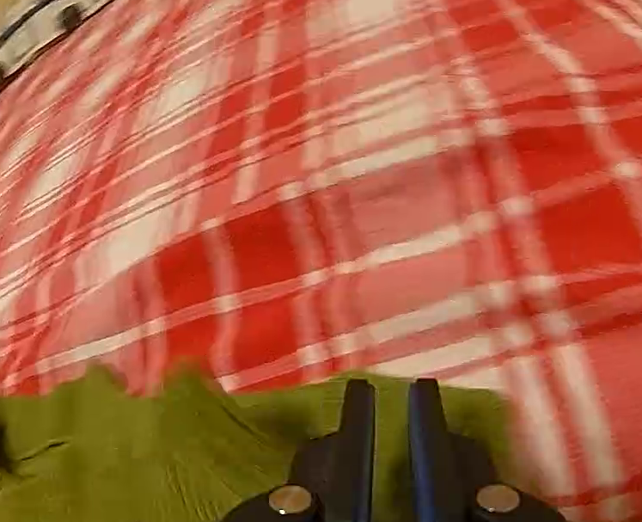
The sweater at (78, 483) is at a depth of 0.203 m.
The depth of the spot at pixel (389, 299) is 0.186 m.
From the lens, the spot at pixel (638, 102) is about 0.173 m away.
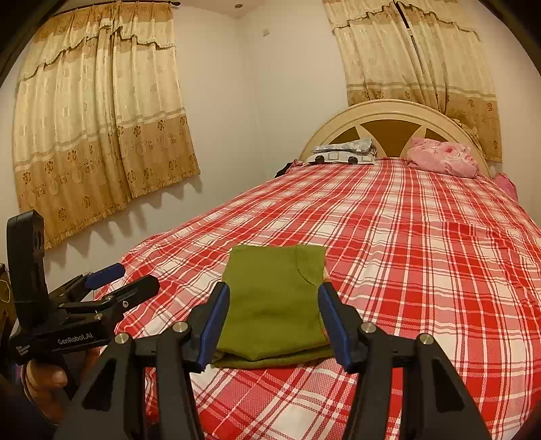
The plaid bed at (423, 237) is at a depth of 0.455 m.
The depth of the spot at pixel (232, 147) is 2.008 m.
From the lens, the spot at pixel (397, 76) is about 1.188 m away.
